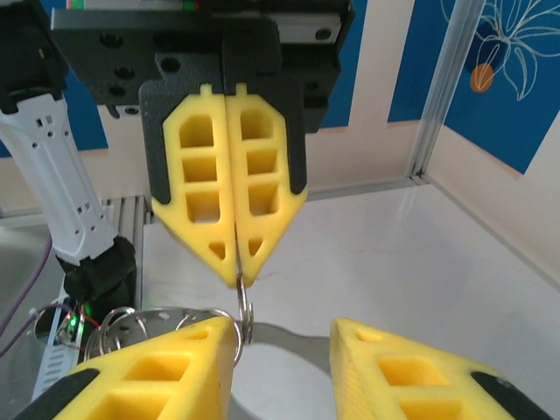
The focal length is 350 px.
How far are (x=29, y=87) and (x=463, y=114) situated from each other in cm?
83.5

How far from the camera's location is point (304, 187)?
0.115 metres

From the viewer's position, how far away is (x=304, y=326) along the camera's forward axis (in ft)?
1.740

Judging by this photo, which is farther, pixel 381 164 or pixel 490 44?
pixel 381 164

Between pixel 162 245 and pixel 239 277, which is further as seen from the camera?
pixel 162 245

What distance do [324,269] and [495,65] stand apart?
21.77 inches

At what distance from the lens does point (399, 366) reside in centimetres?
7.1

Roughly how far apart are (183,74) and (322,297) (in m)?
0.517

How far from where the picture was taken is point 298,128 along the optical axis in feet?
0.373

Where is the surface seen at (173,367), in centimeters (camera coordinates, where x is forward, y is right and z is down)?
(7.2, -2.2, 3.3)

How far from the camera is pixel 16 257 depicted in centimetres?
62.0

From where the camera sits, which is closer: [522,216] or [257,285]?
[257,285]

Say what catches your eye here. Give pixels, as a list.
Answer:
- keyring (243,313)

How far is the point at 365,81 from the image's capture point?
2.548 feet

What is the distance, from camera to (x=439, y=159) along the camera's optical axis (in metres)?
0.906

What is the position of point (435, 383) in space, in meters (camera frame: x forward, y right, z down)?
(0.063, 0.029, 0.032)

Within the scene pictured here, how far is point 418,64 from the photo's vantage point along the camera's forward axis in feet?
2.589

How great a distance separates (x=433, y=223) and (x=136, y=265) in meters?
0.614
